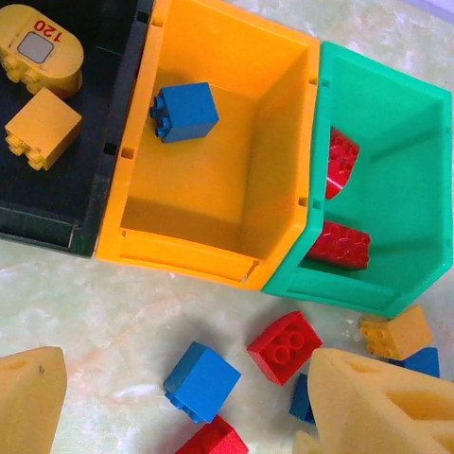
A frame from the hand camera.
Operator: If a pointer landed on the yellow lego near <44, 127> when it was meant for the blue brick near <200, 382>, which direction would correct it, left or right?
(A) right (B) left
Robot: (A)
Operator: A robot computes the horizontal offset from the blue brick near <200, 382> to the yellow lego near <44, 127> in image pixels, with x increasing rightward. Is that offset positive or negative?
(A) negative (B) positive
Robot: (A)
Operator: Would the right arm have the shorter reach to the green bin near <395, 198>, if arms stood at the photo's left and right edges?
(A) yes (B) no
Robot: (A)
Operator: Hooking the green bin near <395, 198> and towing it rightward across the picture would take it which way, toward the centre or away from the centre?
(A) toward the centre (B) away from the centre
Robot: (B)
